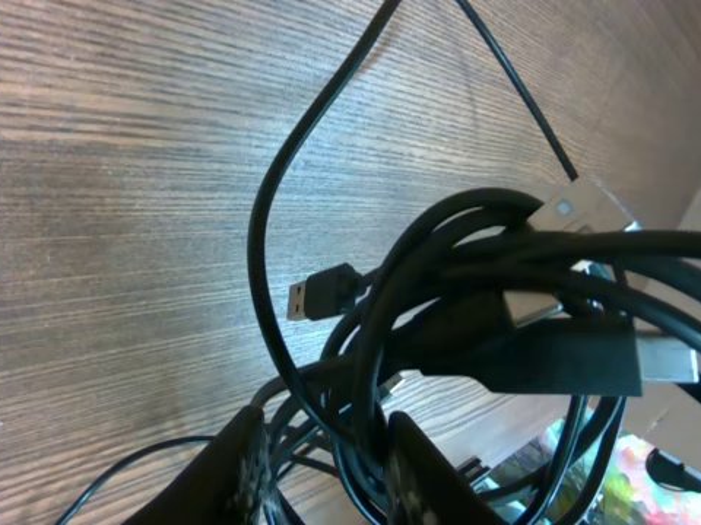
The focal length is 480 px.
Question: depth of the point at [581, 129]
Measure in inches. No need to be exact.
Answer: 15 inches

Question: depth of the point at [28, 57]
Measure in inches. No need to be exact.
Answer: 5 inches

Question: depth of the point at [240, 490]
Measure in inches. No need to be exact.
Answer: 3 inches

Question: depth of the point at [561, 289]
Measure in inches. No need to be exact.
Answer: 3 inches

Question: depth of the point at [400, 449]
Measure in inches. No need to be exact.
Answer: 3 inches

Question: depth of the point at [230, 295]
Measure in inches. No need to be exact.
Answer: 8 inches

